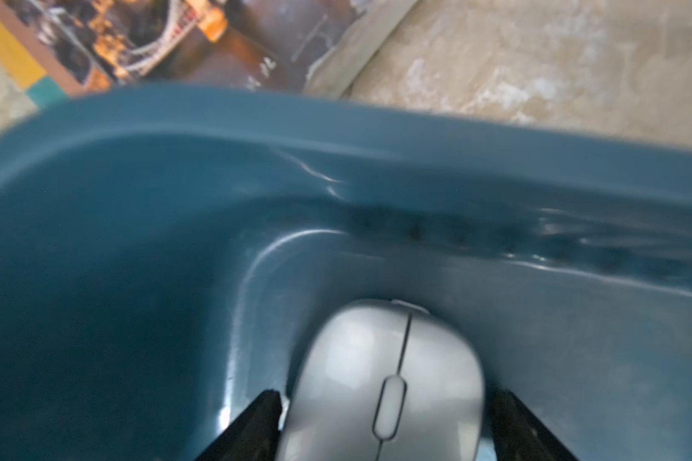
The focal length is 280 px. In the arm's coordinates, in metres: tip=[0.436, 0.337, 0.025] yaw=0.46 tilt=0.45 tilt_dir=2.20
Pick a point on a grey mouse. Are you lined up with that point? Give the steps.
Grey mouse: pixel (382, 392)
Spot straight below the gripper: (388, 410)
Error right in the picture ≈ -0.001 m
Error up in the picture ≈ 0.014 m
Picture right, in the arm's axes = (cos(yaw), sin(yaw)) = (cos(0.46), sin(0.46)) = (0.896, 0.444)
Picture up, in the arm's axes = (-sin(yaw), cos(yaw)) = (-0.444, 0.896)
Move = error right × picture right + error up × picture up = -0.001 × (0.896, 0.444) + 0.014 × (-0.444, 0.896) = (-0.007, 0.012) m
Goal = tip + move = (0.436, 0.337) + (-0.007, 0.012) = (0.429, 0.349) m
Length of the move = √((-0.007)² + 0.012²) = 0.014 m
Lined up (within 0.02 m)? 0.014 < 0.02, so yes
